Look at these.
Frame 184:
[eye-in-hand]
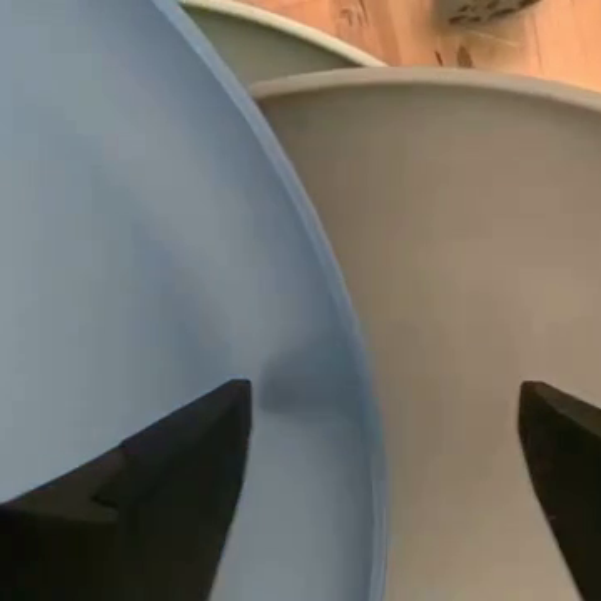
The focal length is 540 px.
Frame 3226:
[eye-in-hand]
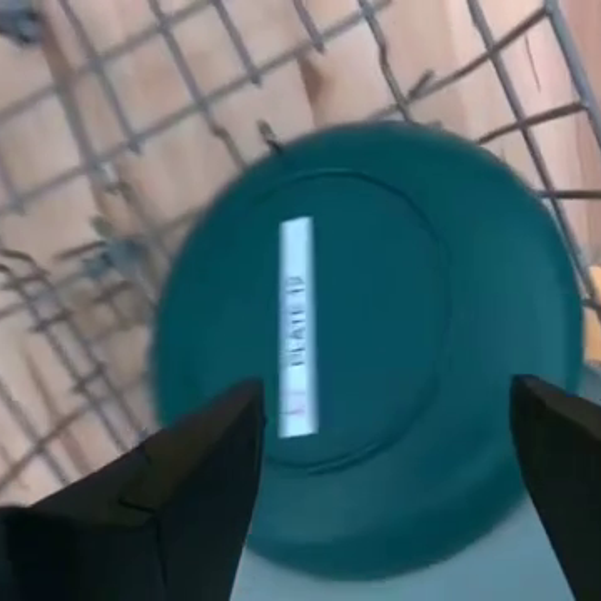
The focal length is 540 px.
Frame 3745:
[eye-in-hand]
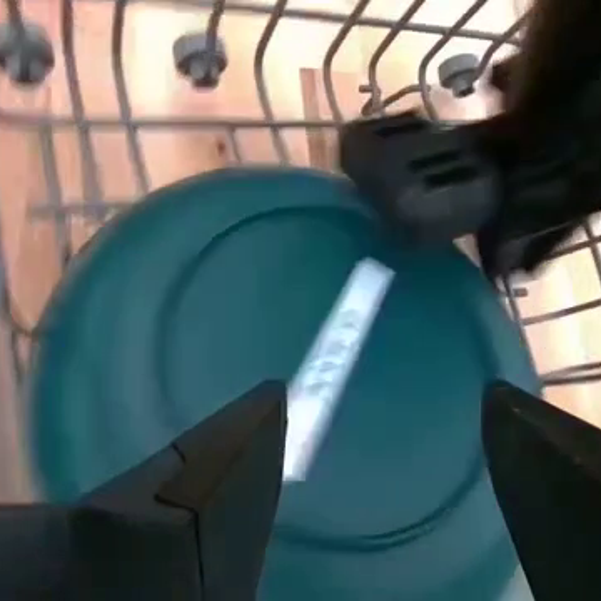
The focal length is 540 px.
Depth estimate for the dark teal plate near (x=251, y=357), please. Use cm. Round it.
19 centimetres.
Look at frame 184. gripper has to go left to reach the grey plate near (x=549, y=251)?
No.
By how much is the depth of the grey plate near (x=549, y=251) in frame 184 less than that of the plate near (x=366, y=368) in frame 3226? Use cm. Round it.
7 centimetres.
